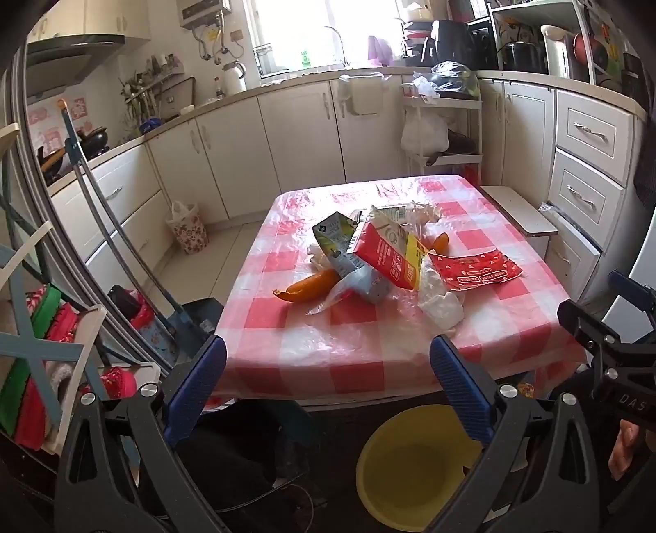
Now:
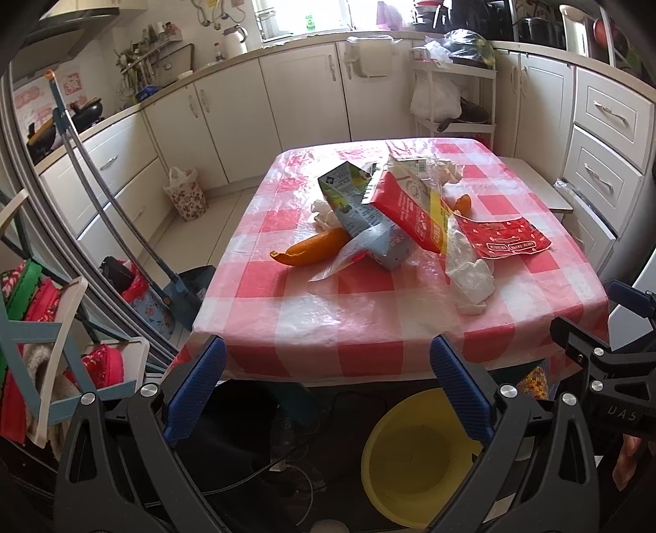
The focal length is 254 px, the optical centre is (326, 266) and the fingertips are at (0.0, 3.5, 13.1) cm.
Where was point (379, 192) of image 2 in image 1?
[360, 242]
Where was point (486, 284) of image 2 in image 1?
[455, 312]
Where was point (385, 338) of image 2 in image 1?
[369, 360]
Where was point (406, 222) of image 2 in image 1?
[382, 266]
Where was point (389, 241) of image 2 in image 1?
[371, 281]
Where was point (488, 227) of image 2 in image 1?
[462, 261]
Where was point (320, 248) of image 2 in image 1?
[315, 287]
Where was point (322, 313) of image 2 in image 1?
[317, 341]
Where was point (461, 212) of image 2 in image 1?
[437, 250]
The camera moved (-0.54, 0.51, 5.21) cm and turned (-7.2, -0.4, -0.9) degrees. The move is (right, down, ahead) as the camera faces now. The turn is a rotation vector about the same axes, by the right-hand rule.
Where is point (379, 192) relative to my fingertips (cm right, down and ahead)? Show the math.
Same point in image 1: (360, 242)
Lens distortion: too large to triangulate
Depth by eye ~ 19.4 cm
Right of the camera ~ 4.2 cm
Down from the camera ~ -5.9 cm
From the fingertips = (right, down, depth) - fingertips = (4.2, -5.9, 19.4) - (0.0, 3.5, 13.1) = (4.2, -9.4, 6.3) cm
Between the fingers? no
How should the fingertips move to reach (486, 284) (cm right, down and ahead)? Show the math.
Same point in image 1: (455, 312)
Lens distortion: too large to triangulate
Depth by eye ~ 20.3 cm
Right of the camera ~ 15.0 cm
Down from the camera ~ 1.7 cm
From the fingertips = (right, down, depth) - fingertips = (15.0, 1.7, 20.3) - (0.0, 3.5, 13.1) = (15.0, -1.8, 7.2) cm
Between the fingers? no
